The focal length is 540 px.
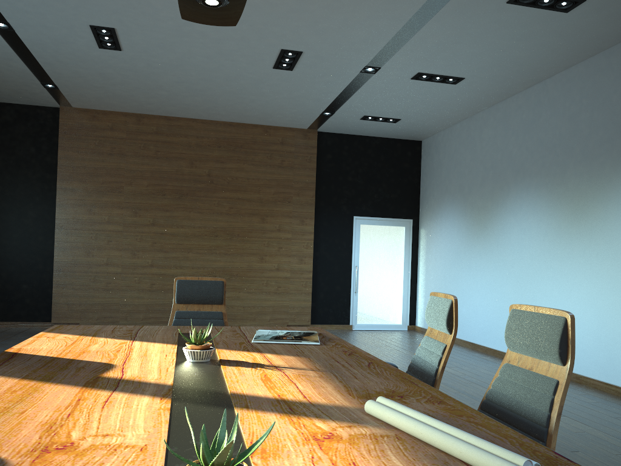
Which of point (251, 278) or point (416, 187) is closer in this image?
point (251, 278)

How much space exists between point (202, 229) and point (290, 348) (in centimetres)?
689

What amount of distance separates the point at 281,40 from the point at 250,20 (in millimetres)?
544

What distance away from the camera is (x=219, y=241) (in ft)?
31.3

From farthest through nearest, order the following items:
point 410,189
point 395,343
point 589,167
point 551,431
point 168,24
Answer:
point 410,189 → point 395,343 → point 589,167 → point 168,24 → point 551,431

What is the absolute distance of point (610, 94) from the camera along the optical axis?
229 inches

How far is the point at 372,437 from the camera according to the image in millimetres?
1472

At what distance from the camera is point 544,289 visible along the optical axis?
6765 mm

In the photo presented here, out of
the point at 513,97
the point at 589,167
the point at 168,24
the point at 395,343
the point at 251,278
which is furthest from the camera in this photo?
the point at 251,278

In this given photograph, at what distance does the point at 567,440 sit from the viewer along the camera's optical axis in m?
4.04

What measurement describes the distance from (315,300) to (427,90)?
170 inches

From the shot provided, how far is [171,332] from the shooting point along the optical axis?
335cm

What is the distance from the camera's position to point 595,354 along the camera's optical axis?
19.4 feet

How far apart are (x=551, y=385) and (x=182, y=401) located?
1351 millimetres

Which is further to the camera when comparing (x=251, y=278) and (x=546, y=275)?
(x=251, y=278)

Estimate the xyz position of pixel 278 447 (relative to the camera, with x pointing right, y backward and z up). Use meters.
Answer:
(-0.08, -1.36, -0.48)

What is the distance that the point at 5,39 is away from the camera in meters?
6.22

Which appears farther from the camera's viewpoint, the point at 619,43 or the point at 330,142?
the point at 330,142

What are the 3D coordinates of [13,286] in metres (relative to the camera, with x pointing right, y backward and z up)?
(-4.92, -8.89, -0.47)

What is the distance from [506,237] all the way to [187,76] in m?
4.96

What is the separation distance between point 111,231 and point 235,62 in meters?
3.99

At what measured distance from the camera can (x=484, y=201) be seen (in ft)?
27.0

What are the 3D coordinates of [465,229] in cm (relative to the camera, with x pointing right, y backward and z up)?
(253, -876, 46)
